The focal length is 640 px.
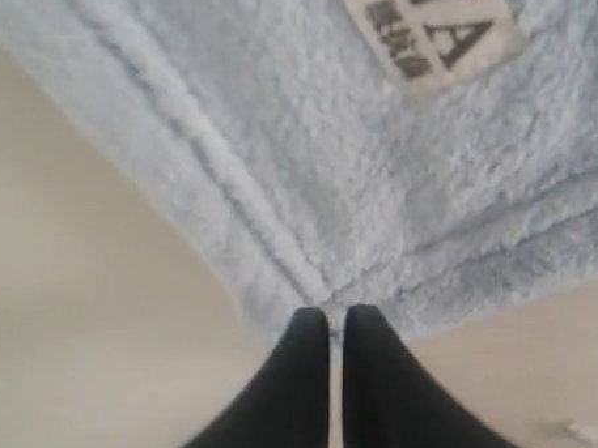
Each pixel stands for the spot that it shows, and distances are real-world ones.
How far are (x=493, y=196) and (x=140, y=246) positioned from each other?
2.99 inches

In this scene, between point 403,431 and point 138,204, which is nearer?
point 403,431

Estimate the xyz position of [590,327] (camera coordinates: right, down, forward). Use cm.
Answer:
(6.5, 2.3, 14.2)

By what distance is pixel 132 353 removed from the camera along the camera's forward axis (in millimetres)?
169

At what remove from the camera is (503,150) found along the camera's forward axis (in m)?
0.114

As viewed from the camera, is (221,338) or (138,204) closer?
(138,204)

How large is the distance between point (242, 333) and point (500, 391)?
66 mm

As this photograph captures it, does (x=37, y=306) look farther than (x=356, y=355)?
Yes

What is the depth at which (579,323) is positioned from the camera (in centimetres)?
14.2

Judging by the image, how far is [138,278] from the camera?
0.151m

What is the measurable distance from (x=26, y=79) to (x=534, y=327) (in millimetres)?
116

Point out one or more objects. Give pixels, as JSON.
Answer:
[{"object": "white printed label", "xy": [423, 20]}]

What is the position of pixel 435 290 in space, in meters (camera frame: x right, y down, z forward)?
(0.029, 0.014, 0.137)

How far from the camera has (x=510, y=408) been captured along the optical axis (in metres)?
0.164

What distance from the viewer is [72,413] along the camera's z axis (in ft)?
0.619

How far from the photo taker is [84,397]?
0.183m

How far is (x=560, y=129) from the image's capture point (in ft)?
0.361
